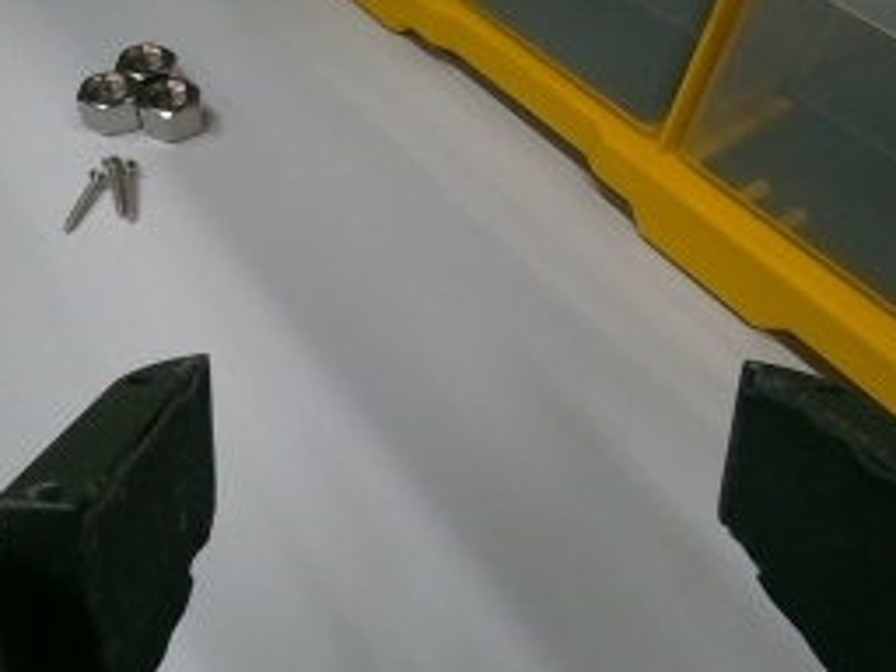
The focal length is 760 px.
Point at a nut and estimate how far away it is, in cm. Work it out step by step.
Position in the image: (169, 110)
Edge pixels: (141, 119), (201, 99)
Apparent size = √((201 − 141)² + (119 − 99)²) = 63 px
Physical size ≈ 2.2 cm
Depth = focal length × physical size ÷ apparent size = 760 × 2.2 ÷ 63 = 26.5 cm
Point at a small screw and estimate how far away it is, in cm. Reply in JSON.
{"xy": [99, 176], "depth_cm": 25.2}
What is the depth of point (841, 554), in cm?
7.9
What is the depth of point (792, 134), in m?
0.21
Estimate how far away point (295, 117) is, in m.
0.28
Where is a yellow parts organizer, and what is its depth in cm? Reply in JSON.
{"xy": [841, 92], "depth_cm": 19.7}
